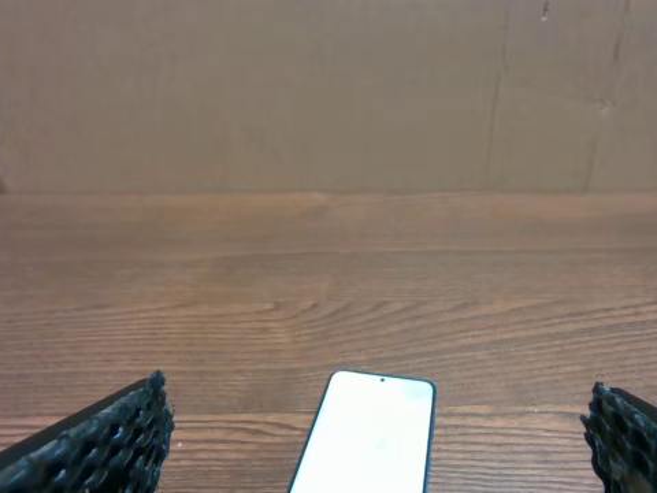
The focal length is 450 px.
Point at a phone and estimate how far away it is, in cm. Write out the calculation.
Pixel: (366, 453)
Endpoints: (310, 430), (430, 443)
Apparent size = √((430 - 310)² + (443 - 430)²) = 121 px
Physical size ≈ 7.5 cm
Depth = focal length · physical size / apparent size = 450 · 7.5 / 121 = 27.9 cm
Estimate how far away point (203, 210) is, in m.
0.571
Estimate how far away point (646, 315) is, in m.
0.388
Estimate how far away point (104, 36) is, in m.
0.522
